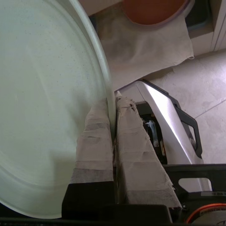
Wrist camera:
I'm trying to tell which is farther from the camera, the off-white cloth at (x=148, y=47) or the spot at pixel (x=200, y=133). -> spot at pixel (x=200, y=133)
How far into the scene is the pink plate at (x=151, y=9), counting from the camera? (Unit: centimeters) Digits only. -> 55.9
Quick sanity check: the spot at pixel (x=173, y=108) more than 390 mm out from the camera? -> Yes.
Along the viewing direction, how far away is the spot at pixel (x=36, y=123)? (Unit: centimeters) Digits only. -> 18.5
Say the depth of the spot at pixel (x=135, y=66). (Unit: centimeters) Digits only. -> 68.9
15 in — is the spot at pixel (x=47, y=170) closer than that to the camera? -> Yes.
